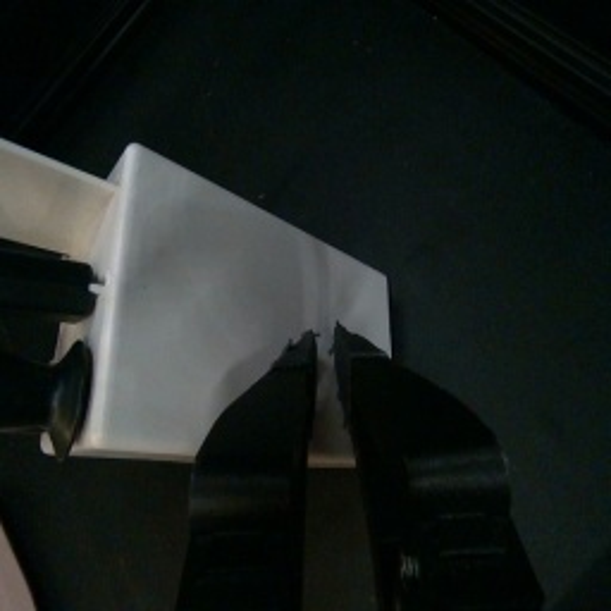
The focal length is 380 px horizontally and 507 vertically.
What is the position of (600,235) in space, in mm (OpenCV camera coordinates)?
(157, -29, 198)

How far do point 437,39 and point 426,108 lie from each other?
46mm

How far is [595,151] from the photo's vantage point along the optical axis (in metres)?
0.210

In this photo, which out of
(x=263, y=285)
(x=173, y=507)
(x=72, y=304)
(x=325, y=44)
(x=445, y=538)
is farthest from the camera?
(x=325, y=44)

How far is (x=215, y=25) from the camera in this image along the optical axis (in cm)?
33.7

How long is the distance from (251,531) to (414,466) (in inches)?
1.27

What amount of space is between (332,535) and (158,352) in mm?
129

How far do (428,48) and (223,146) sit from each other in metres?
0.161

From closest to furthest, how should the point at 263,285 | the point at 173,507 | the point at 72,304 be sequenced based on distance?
1. the point at 72,304
2. the point at 263,285
3. the point at 173,507

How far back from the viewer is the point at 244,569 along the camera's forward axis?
0.067 meters

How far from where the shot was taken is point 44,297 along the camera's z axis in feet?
0.336

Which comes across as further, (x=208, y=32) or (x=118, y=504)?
(x=208, y=32)

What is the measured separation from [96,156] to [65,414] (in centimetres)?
29.5

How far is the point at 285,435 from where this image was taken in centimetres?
8.1

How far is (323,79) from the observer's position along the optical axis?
0.284 m

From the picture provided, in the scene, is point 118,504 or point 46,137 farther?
point 46,137

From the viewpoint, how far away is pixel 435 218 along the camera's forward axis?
22.7 centimetres

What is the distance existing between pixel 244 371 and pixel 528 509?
0.144 m

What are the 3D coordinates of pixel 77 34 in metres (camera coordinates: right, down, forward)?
(-0.200, -0.180, 0.326)

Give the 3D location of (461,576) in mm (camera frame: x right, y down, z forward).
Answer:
(27, 35, 65)

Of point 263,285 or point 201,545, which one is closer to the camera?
point 201,545

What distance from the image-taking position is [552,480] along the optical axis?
0.573 ft

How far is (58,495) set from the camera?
25.1cm
